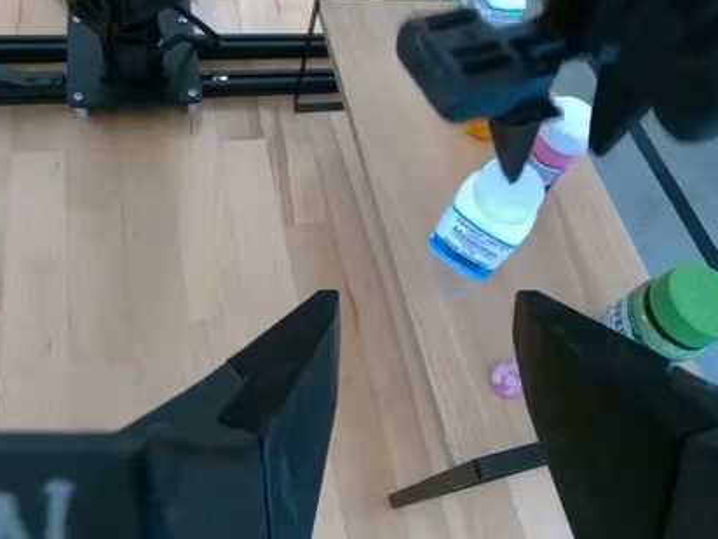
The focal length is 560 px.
How much farther forward along the approach axis is the green bottle at (x=670, y=321) than the fingertips? Measure in centimeters. Tell me briefly.
16.6 cm.
Quick check: fingertips to the white-capped bottle at (x=485, y=224), along the approach axis, how far? Measure in centimeters. Tell me briefly.
22.0 cm ahead.
Vertically, in the gripper's view, how far is the green bottle at (x=670, y=321) from the jaws' center line? Measure in centimeters. Tell me briefly.
Around 10.0 cm down, I think.
